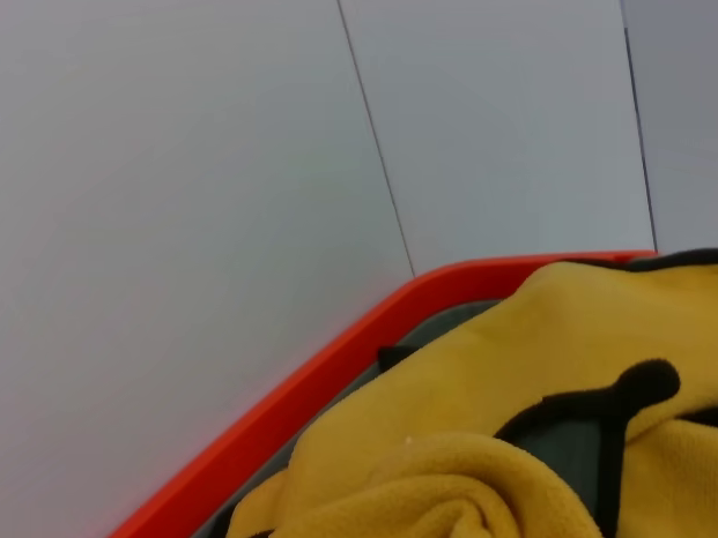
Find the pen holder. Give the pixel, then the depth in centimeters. I can't spot any pen holder.
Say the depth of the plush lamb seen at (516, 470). No plush lamb in view, so I can't say.
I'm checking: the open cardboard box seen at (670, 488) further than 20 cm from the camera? No open cardboard box in view, so I can't say.
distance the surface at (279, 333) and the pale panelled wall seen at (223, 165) 9.1 cm
